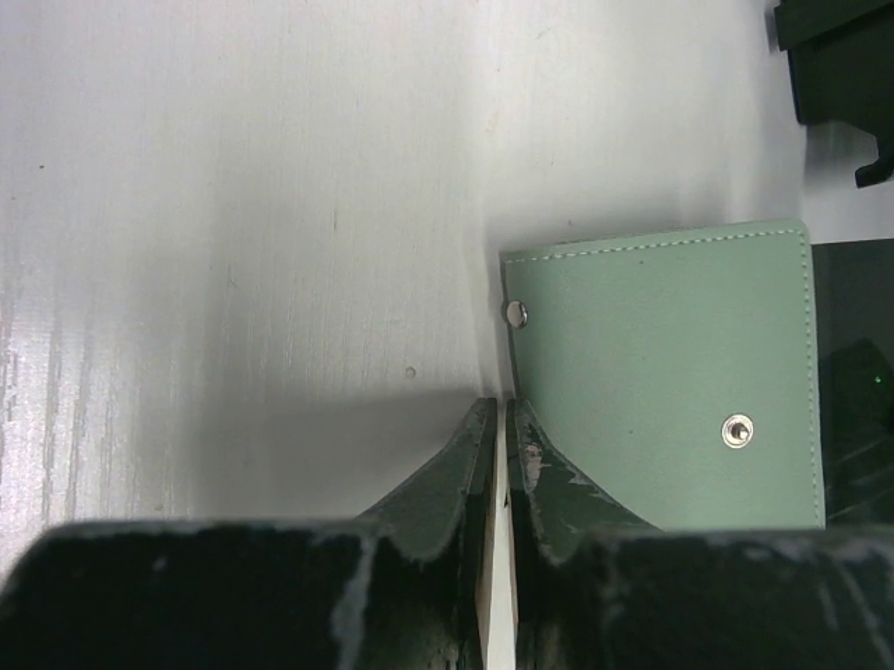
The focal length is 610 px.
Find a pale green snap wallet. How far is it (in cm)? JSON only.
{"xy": [661, 320], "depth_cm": 14.7}
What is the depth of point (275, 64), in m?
0.128
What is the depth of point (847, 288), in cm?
15.3
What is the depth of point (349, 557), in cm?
3.2
